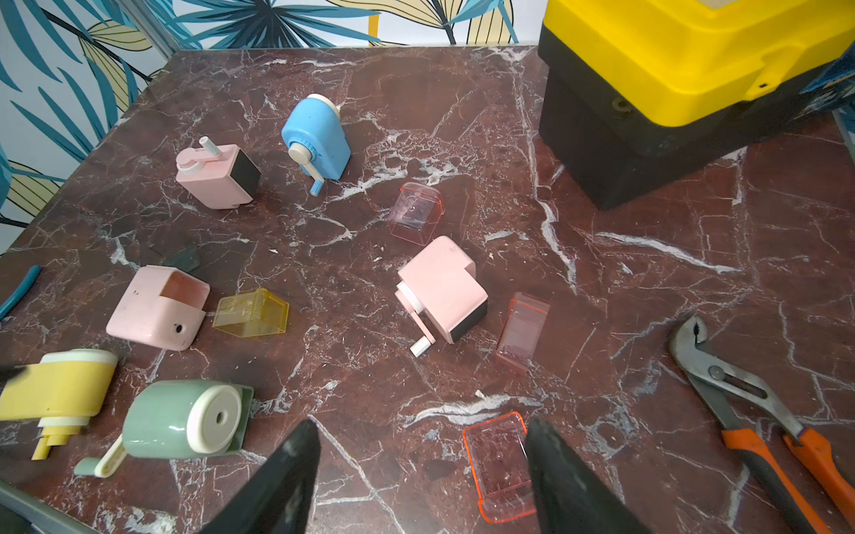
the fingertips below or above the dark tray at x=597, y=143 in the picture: below
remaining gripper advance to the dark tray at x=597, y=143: 10.0 inches
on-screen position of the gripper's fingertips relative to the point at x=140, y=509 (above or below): above
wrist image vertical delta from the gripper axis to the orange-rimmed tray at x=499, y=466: down 6.9 inches
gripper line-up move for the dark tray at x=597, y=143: right 6.8 inches; up 2.1 inches
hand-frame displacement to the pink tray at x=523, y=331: right 3.4 inches; down 2.9 inches; forward 5.6 inches
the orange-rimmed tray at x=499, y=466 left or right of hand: right
